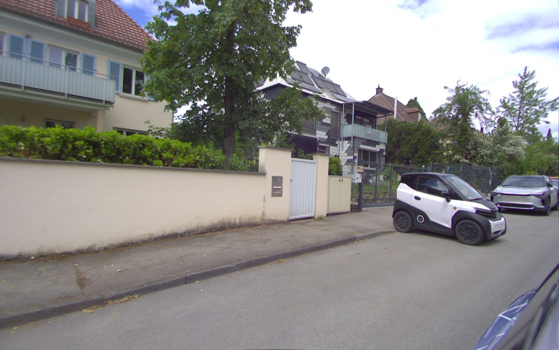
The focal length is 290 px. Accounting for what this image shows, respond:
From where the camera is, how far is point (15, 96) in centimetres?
972

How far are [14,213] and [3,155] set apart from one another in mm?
832

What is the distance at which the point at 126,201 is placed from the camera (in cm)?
528

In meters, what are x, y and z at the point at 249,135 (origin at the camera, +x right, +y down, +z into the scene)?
(-0.75, -0.97, 8.03)

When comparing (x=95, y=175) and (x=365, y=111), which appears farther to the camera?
(x=365, y=111)

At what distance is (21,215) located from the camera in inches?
171

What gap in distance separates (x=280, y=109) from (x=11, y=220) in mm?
6688

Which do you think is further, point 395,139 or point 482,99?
point 395,139

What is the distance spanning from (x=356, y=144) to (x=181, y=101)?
17.3 meters

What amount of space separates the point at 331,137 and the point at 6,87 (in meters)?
18.6

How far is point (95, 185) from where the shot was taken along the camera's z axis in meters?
4.94

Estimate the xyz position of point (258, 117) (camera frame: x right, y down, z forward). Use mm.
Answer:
(-532, -1578, 8746)

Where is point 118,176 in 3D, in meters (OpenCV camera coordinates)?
(-2.82, 0.08, 5.17)

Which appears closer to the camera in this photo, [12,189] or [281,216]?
[12,189]

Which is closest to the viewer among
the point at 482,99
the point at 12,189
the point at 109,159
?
the point at 12,189

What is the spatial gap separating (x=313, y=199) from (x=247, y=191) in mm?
2483

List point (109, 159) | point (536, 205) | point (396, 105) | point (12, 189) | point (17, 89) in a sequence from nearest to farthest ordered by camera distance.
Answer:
point (12, 189) < point (109, 159) < point (17, 89) < point (536, 205) < point (396, 105)

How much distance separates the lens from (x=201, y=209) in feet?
20.3

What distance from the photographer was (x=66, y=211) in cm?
470

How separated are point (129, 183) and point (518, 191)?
1403 cm

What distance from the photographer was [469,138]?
23536 mm

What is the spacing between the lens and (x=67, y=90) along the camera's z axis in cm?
1025

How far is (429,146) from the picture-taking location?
25337 mm
